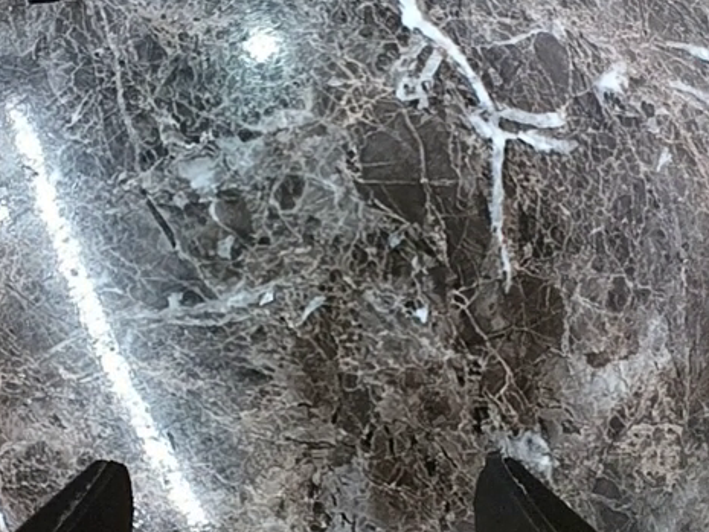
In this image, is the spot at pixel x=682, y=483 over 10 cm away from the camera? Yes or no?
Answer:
yes
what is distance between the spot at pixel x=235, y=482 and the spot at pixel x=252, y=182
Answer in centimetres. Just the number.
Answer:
9.1
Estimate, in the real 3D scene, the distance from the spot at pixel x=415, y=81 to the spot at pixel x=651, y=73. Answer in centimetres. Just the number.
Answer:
8.5
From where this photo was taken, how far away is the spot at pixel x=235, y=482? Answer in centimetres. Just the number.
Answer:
14.6
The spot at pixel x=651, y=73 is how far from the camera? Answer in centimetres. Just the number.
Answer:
15.2
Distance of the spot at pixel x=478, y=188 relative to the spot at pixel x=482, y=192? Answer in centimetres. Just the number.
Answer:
0.2
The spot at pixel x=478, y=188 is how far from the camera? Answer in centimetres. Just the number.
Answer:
15.0
